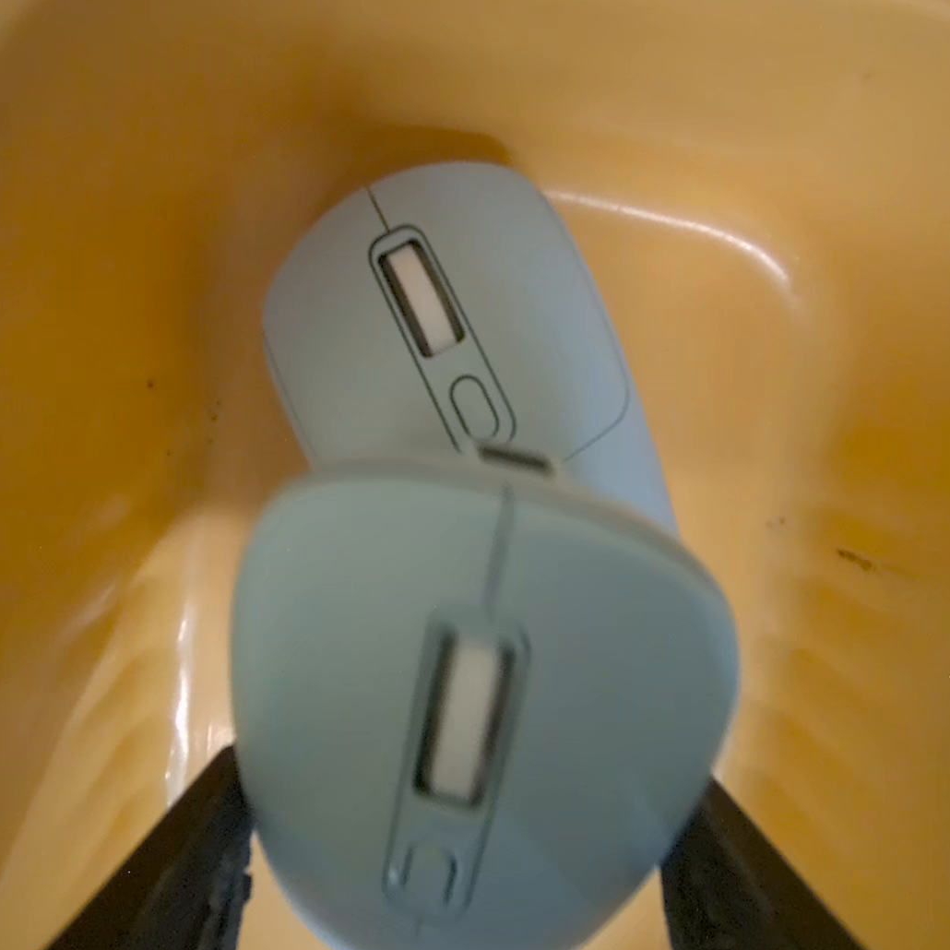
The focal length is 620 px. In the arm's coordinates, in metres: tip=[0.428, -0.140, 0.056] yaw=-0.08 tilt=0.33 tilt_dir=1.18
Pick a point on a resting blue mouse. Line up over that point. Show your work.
Resting blue mouse: pixel (444, 318)
Spot straight below the gripper: (424, 640)
Offset right in the image ≈ 0.002 m
Offset up in the image ≈ 0.066 m
Image right, in the arm's axes = (cos(yaw), sin(yaw)) = (cos(-0.08), sin(-0.08)) = (0.997, -0.080)
Image up, in the arm's axes = (-sin(yaw), cos(yaw)) = (0.080, 0.997)
Move = offset right * image right + offset up * image up = 0.002 * (0.997, -0.080) + 0.066 * (0.080, 0.997) = (0.007, 0.066) m
Target = tip + move = (0.428, -0.140) + (0.007, 0.066) = (0.435, -0.074) m
Length of the move = sqrt(0.007^2 + 0.066^2) = 0.066 m
Lined up before the move (within 0.02 m)? 0.066 >= 0.02, so no
